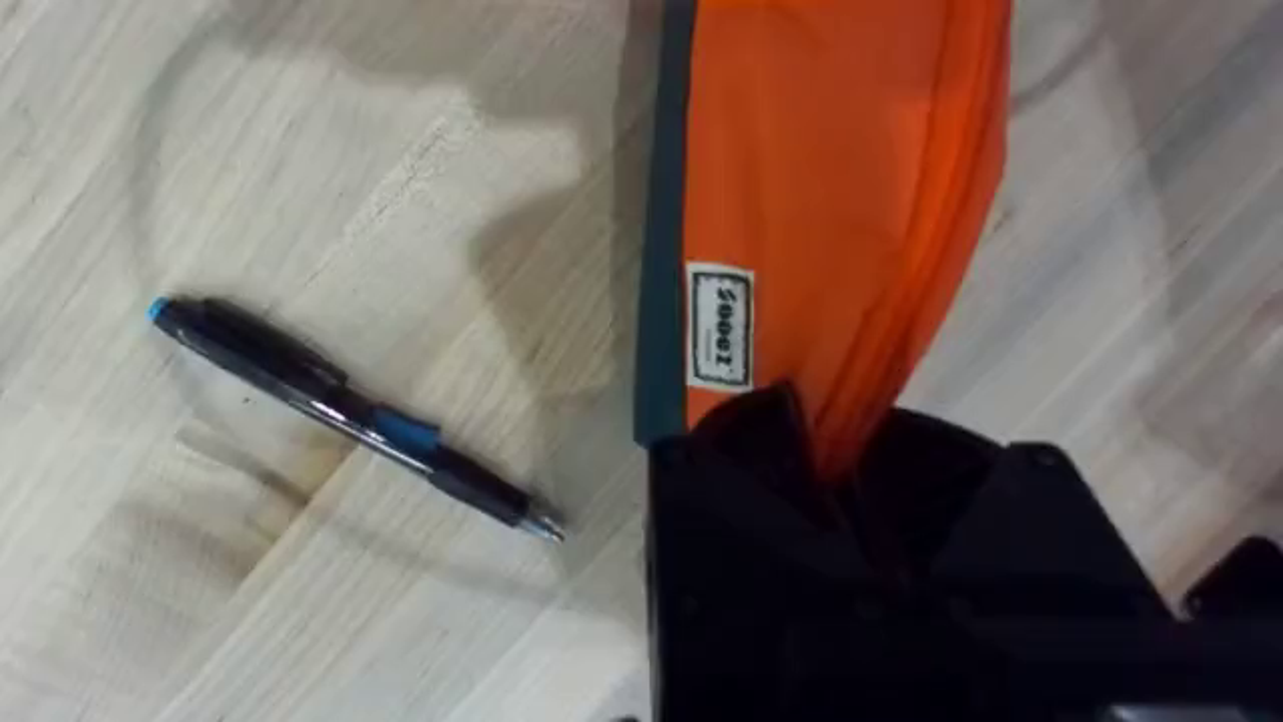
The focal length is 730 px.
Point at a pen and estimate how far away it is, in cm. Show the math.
Location: (345, 410)
Endpoints: (157, 297), (560, 521)
Apparent span = sqrt((560 - 157)**2 + (521 - 297)**2) = 461 px
Actual span ~ 14.5 cm
Distance = focal length * actual span / apparent span = 730 * 14.5 / 461 = 23.0 cm
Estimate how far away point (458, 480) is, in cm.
24.4
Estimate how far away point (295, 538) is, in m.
0.247
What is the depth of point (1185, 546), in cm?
31.8
